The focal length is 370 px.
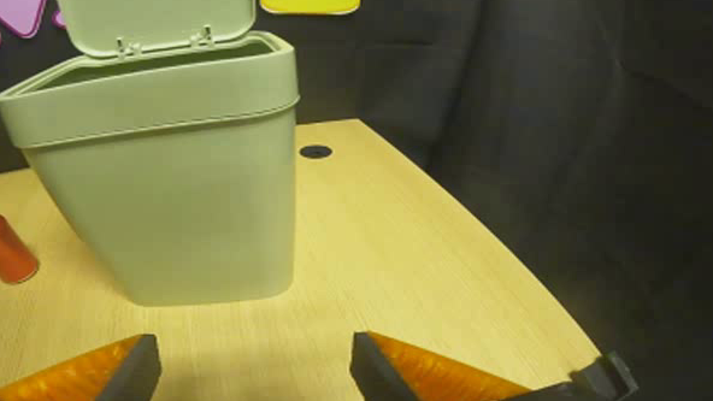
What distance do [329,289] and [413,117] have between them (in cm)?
53.1

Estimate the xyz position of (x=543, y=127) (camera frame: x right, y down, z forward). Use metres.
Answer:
(0.396, -0.168, 0.634)

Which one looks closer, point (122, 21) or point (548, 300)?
point (122, 21)

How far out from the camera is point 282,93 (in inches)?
8.73

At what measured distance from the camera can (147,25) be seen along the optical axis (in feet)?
0.936

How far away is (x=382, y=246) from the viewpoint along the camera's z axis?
0.436m

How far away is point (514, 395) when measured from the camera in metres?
0.089

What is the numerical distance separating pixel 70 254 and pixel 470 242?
20.40 inches

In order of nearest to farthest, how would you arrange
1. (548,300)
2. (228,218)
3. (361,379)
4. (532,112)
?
(361,379) < (228,218) < (548,300) < (532,112)

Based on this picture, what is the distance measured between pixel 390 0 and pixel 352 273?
51.6 cm

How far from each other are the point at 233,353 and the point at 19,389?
0.801 feet

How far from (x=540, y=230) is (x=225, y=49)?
699mm

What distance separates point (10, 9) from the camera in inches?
9.84

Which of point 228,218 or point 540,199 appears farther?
point 540,199

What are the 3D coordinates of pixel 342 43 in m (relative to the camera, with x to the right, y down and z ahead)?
(-0.005, -0.312, 0.589)

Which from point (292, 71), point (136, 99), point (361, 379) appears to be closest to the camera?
point (361, 379)

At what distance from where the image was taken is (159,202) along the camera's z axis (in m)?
0.231

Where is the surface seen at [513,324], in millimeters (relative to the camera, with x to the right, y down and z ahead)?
(187, 145, 350)

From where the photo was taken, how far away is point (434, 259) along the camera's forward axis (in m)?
0.425

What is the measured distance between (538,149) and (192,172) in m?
0.667

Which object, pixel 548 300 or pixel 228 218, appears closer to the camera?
pixel 228 218

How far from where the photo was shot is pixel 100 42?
271mm

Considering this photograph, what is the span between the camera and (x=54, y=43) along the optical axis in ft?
1.148
